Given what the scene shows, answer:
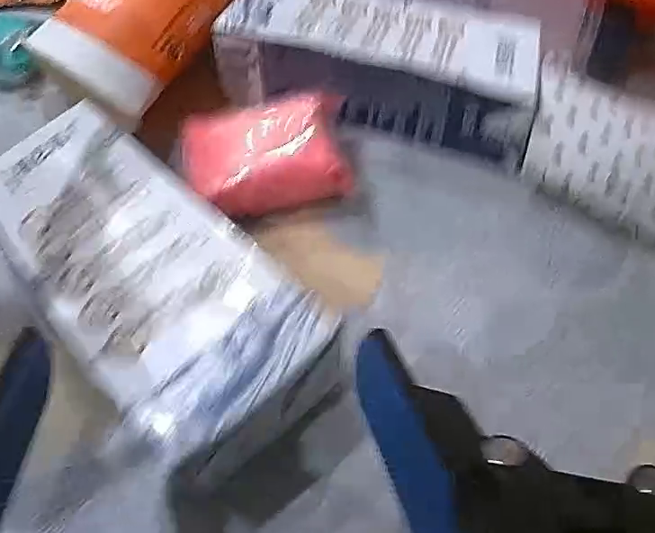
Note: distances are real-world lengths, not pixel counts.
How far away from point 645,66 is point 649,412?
18.7 cm

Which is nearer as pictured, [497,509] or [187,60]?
[497,509]

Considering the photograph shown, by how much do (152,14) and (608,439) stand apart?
225mm

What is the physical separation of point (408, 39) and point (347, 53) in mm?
26

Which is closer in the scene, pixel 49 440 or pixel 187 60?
pixel 49 440

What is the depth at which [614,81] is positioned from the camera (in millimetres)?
239

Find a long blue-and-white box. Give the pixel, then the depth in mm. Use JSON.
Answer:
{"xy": [390, 53], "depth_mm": 199}

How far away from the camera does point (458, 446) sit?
89mm

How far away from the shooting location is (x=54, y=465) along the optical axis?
0.490 feet

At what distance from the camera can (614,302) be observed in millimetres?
180

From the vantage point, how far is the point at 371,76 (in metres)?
0.204

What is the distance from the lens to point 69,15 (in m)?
0.201

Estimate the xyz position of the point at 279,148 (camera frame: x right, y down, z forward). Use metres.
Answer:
(-0.016, -0.041, 0.191)

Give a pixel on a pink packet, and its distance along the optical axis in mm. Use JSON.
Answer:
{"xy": [268, 152], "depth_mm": 191}

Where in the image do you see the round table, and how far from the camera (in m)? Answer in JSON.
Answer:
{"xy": [480, 305], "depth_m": 0.181}

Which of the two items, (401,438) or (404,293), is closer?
(401,438)

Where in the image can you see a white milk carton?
[156, 269]

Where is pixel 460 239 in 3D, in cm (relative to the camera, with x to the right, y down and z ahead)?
(4.8, -0.9, 19.5)

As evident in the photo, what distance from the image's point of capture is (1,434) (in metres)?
0.077

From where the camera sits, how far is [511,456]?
0.284 ft

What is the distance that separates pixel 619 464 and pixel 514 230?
91 millimetres
